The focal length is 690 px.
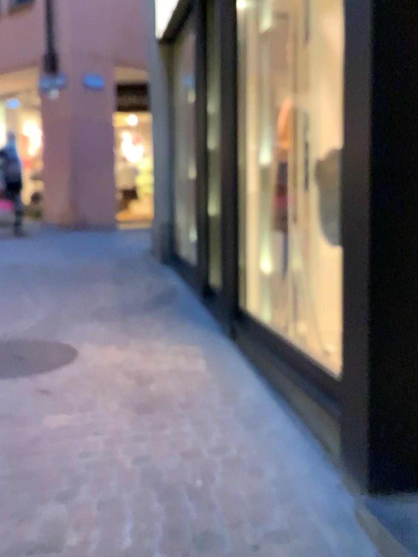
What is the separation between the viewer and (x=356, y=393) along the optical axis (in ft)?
7.80

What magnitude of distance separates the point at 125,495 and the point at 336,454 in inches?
32.0

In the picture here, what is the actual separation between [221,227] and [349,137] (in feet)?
7.64

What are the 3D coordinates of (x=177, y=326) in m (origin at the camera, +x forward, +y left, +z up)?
(4.88, 0.23, -0.33)

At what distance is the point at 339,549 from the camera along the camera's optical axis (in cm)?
219

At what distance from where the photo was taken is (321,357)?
3.31 metres

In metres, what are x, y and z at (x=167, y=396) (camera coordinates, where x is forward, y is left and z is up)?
(3.51, 0.21, -0.59)

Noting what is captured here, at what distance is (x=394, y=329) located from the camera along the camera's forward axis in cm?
235

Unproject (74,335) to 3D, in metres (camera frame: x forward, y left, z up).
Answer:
(4.70, 0.91, -0.39)

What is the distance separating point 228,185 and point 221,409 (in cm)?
167

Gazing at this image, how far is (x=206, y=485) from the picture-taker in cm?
258

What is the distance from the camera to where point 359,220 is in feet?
7.48

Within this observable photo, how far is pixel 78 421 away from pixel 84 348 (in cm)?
122

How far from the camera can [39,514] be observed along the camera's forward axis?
2.41 m

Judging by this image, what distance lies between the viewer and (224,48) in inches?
170

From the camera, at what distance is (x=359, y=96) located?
2.24 m
